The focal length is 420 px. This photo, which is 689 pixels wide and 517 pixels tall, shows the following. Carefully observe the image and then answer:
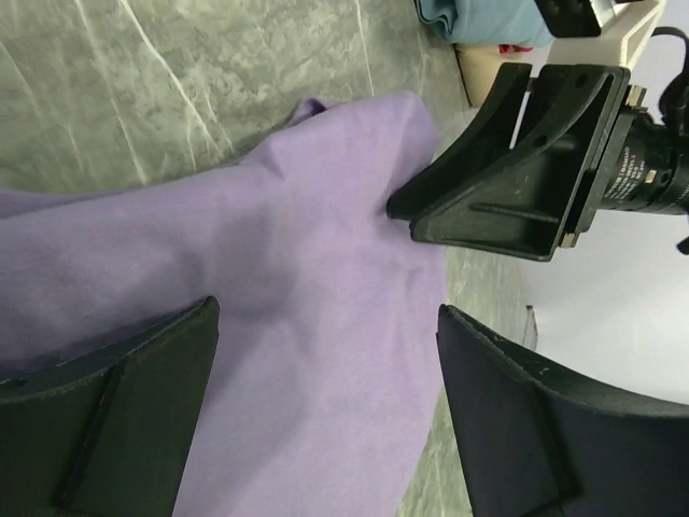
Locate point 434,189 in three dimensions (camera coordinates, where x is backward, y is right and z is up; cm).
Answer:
(-25.9, 5.6, 4.4)

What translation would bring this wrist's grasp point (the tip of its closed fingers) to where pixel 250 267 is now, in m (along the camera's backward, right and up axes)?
(-0.012, -0.029, 0.015)

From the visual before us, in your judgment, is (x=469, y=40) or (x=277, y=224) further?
(x=469, y=40)

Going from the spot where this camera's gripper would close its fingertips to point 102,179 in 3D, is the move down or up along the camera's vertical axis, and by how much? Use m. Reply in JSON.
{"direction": "up", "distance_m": 0.045}

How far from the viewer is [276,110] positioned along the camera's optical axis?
212 millimetres

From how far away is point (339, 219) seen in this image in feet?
0.707

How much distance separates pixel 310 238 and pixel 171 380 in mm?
102

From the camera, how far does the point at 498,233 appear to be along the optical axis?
23.4 cm

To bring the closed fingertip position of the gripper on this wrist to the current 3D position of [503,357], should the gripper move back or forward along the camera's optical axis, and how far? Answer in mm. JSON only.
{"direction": "back", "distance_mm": 55}

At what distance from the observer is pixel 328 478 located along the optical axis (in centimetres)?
19.4

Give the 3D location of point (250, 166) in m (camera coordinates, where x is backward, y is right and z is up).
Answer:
(-0.157, -0.035, 0.035)

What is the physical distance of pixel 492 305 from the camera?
0.569 m

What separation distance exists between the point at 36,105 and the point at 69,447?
104mm

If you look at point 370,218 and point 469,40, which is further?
point 469,40

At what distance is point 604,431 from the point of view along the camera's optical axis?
5.4 centimetres

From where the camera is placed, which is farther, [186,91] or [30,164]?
[186,91]

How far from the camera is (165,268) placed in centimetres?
12.8

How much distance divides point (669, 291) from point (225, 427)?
78.7 cm

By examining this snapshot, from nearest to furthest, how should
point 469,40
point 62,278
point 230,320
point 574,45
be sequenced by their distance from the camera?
point 62,278, point 230,320, point 574,45, point 469,40

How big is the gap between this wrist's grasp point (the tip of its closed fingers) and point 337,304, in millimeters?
69

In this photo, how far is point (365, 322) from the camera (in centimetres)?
23.6

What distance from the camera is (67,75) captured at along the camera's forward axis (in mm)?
130

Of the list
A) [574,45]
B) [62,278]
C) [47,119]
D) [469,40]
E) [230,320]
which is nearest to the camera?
[62,278]

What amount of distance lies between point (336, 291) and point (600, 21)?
19.7cm

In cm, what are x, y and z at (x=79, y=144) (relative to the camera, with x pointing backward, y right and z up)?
(-13.2, -8.4, 3.7)

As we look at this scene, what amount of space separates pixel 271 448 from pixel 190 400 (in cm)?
5.9

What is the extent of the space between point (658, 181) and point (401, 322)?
0.564 ft
